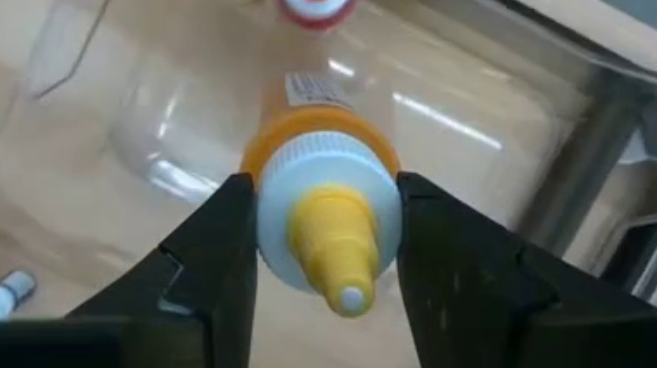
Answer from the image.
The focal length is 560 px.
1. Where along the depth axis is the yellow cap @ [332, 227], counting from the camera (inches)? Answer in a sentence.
Seen from the camera, the yellow cap @ [332, 227] lies at a depth of 3.5 in.
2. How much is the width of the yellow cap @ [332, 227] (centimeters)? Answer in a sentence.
In reality, the yellow cap @ [332, 227] is 1.3 cm wide.
